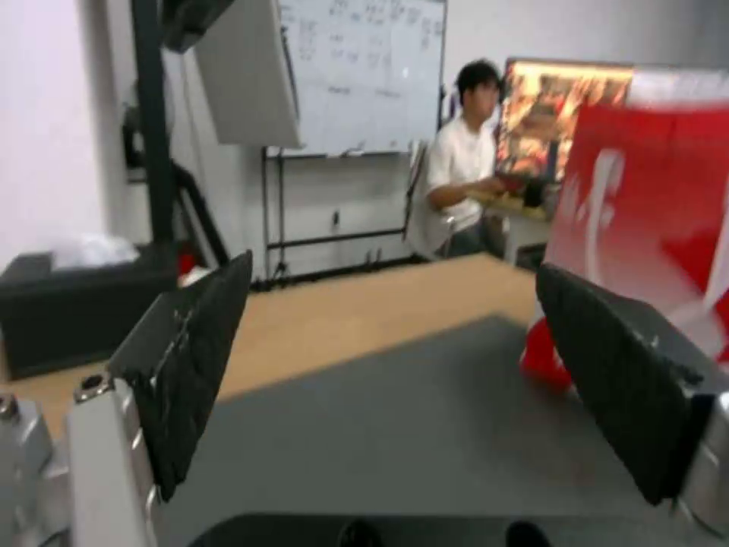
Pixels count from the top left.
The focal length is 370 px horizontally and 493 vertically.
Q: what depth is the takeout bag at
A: 392 mm
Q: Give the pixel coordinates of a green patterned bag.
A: Not in frame
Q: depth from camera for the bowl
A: Not visible
